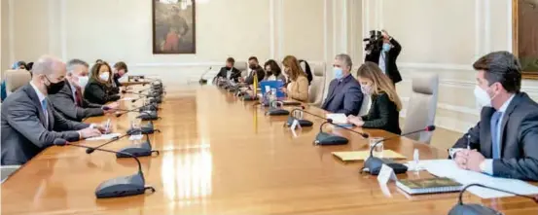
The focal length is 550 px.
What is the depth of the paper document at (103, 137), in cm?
291.6
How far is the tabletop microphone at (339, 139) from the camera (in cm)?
253.5
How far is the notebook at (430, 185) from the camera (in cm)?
161.2
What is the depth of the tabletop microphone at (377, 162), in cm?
188.5
